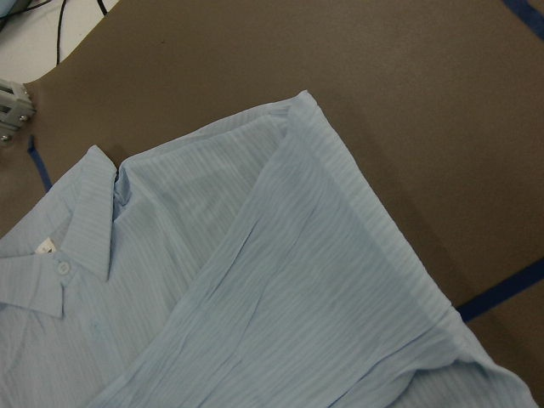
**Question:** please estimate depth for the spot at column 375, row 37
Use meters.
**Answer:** 0.28 m

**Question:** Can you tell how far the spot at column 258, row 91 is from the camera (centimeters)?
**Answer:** 32 cm

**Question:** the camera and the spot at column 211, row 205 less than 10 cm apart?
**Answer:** nope

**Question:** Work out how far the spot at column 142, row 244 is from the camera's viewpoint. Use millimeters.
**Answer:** 346 mm

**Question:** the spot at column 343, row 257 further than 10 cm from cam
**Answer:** yep

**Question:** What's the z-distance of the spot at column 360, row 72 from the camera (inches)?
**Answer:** 11 in

